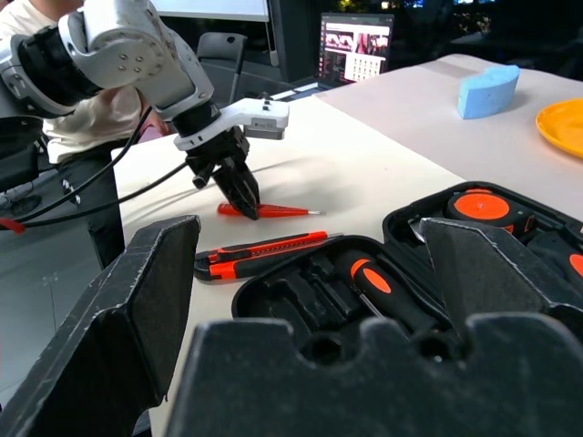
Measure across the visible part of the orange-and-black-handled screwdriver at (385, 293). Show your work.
True size ≈ 2.5 cm
Opposite edges: (375, 305), (397, 281)
Size in pixels = √((397 − 375)² + (305 − 281)²) = 33 px
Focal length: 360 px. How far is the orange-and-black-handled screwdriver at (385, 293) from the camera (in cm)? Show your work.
Depth = focal length × true size / size in pixels = 360 × 2.5 / 33 = 27.3 cm
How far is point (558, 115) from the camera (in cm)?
46.4
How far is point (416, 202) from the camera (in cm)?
33.1
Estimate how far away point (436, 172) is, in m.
0.419
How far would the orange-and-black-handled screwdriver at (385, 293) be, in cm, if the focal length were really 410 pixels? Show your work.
Depth = focal length × true size / size in pixels = 410 × 2.5 / 33 = 31.1 cm
